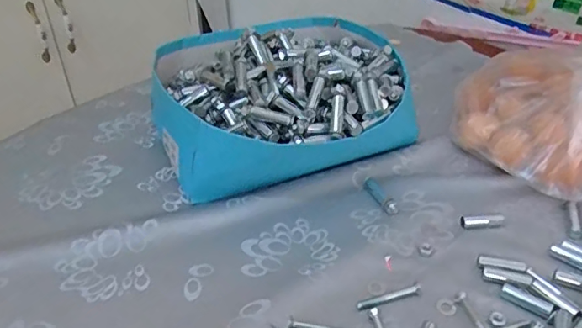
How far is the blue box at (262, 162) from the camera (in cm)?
59.4
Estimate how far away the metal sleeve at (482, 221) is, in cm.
49.2
